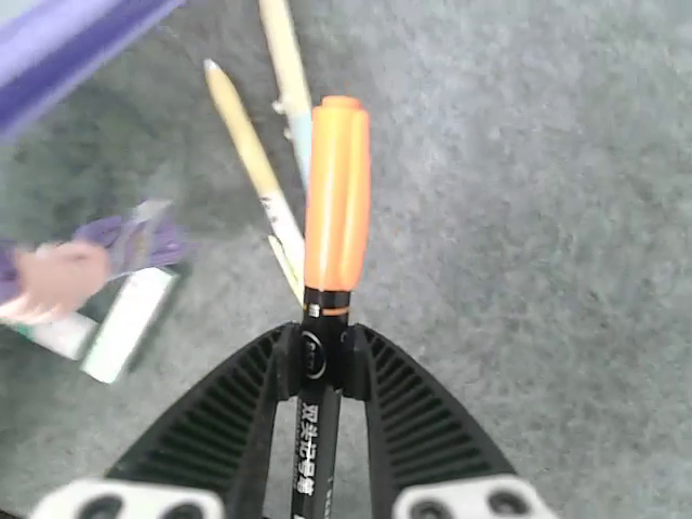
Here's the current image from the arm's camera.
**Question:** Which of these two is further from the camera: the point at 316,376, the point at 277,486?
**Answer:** The point at 277,486

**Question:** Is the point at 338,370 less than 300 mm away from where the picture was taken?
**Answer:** Yes

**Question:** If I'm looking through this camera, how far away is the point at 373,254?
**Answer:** 249 mm

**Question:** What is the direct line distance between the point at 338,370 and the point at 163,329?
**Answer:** 150 mm

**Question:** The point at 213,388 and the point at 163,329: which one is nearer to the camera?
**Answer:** The point at 213,388

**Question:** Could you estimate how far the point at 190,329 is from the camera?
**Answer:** 245 mm

